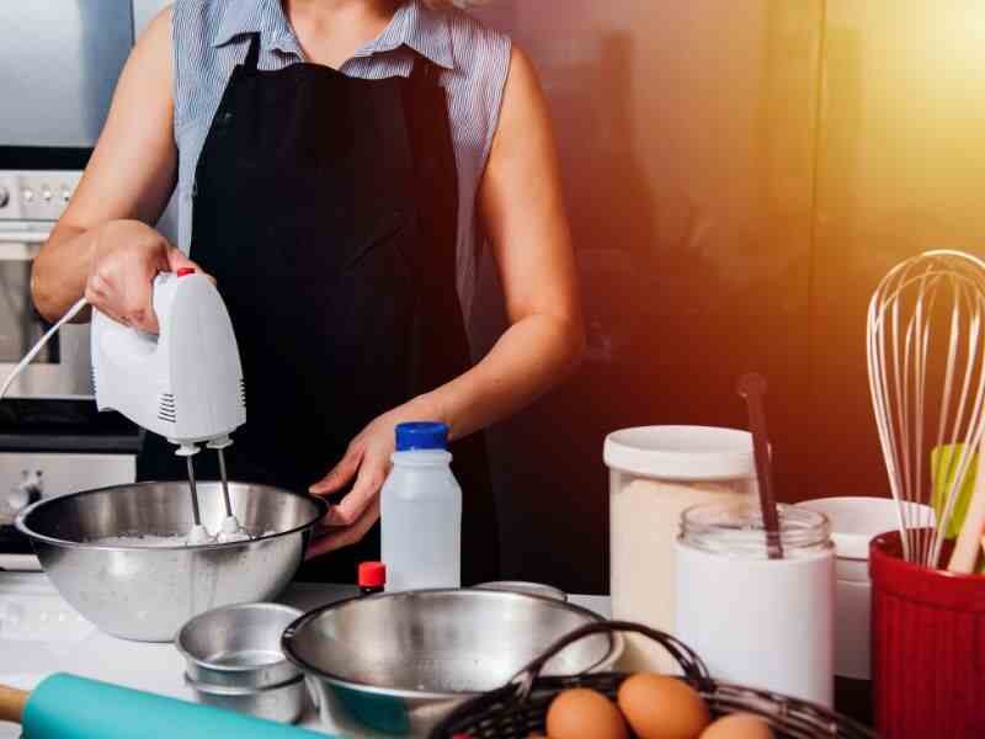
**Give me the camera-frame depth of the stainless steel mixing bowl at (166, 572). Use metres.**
1.36

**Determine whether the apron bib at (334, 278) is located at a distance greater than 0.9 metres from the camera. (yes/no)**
yes

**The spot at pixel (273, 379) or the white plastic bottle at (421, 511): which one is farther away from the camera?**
spot at pixel (273, 379)

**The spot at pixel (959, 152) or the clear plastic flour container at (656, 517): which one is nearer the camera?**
clear plastic flour container at (656, 517)

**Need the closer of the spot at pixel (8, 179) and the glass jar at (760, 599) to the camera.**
glass jar at (760, 599)

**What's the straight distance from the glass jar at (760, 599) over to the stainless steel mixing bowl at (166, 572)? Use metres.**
0.47

